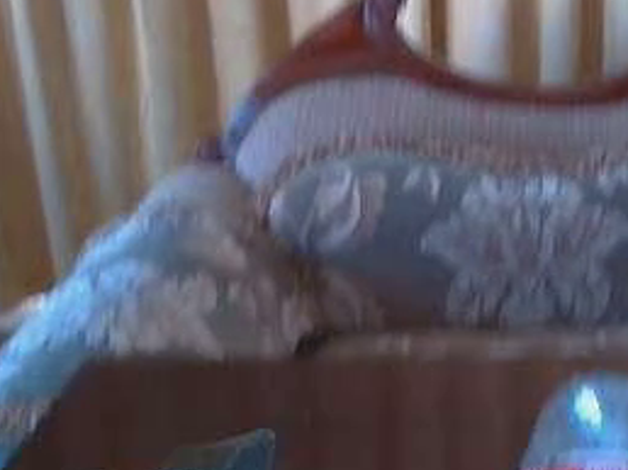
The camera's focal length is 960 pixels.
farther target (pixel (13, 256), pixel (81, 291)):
pixel (13, 256)
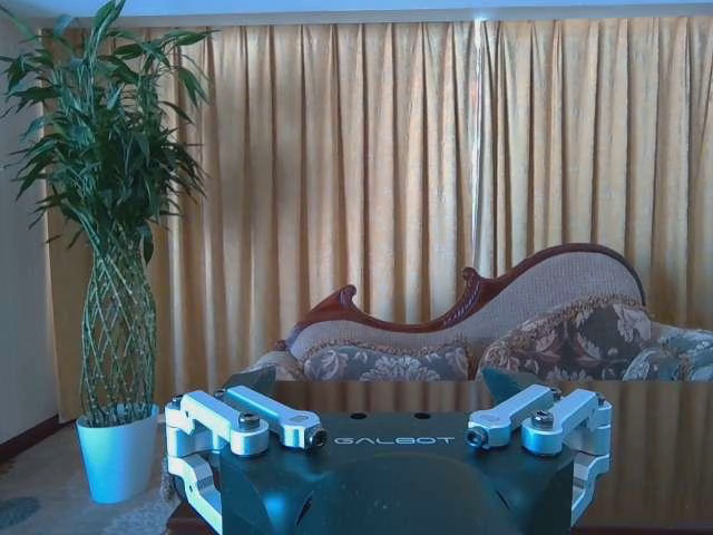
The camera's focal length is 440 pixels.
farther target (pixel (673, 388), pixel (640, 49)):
pixel (640, 49)
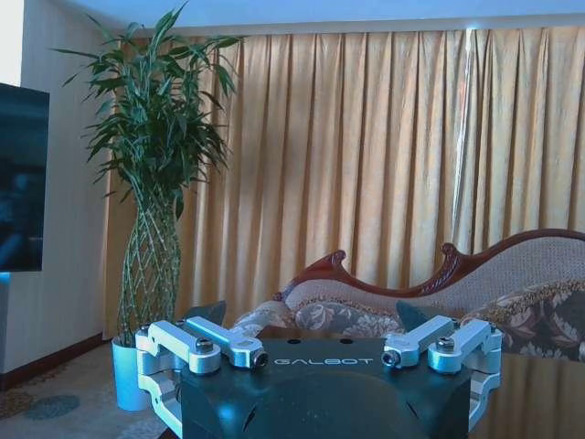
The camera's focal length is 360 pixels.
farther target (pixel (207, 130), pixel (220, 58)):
pixel (220, 58)
